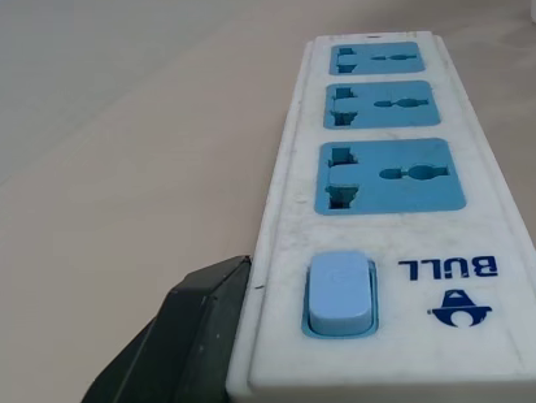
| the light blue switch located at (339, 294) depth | 85 millimetres. |
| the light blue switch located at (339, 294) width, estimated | 12 millimetres. |
